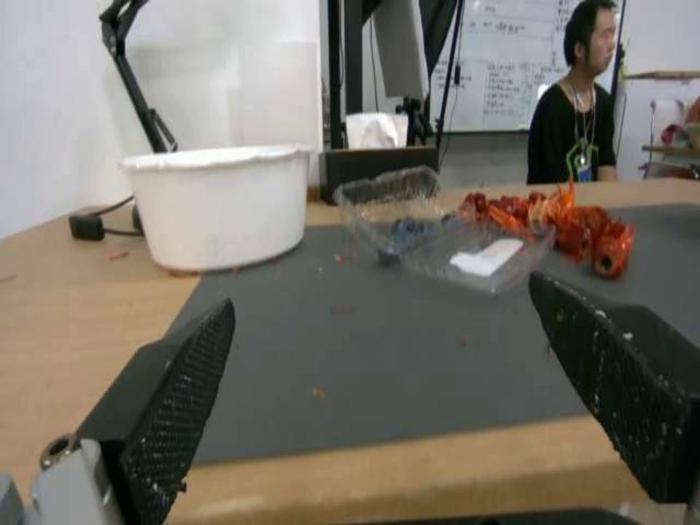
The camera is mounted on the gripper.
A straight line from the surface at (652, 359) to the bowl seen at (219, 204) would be 0.36 metres long.
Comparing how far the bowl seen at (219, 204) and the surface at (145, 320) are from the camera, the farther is the bowl seen at (219, 204).
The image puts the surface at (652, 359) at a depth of 0.08 metres.
